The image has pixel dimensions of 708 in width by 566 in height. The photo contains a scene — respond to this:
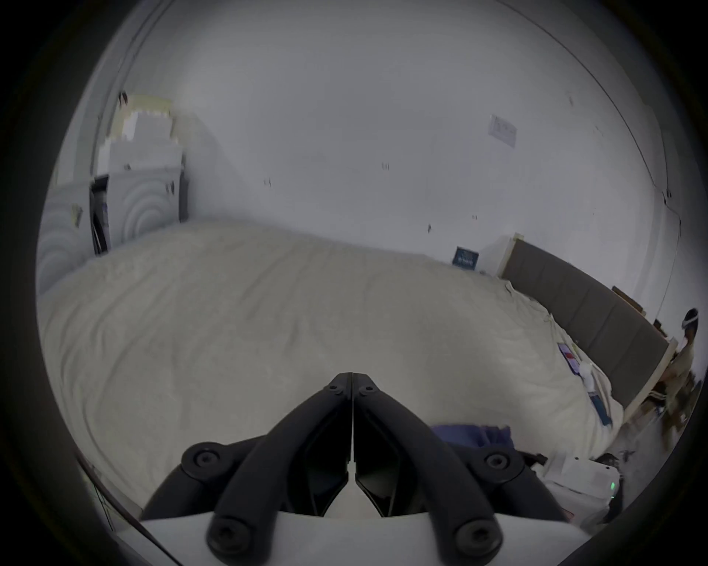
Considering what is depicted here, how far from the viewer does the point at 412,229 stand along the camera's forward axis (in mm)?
1158

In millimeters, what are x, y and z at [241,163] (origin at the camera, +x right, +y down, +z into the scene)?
(-672, -719, 992)

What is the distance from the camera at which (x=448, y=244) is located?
1.190 m

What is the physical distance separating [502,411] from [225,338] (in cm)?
56.0

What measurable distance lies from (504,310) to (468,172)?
81.3cm

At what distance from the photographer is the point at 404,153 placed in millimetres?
977

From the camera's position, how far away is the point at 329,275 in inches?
26.22

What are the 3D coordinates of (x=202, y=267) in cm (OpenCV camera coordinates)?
(-45.9, -5.0, 52.5)

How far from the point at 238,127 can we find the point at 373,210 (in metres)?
0.989

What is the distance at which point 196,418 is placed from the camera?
19.0cm

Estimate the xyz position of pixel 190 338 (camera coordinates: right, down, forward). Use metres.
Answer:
(-0.307, 0.102, 0.304)

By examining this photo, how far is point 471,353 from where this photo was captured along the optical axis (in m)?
0.451

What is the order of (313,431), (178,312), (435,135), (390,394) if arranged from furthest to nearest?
(435,135) > (178,312) > (390,394) > (313,431)

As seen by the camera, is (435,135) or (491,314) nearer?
(491,314)

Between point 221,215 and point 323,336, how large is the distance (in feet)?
3.932

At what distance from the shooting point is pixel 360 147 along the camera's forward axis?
3.189ft

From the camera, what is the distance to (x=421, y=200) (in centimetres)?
108.7

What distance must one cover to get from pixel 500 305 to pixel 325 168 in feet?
3.632

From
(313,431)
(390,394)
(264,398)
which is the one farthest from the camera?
(390,394)

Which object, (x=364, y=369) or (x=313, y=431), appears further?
(x=364, y=369)

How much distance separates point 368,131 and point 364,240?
62.6 cm

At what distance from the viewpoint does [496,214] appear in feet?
3.573

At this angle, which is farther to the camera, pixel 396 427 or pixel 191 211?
pixel 191 211
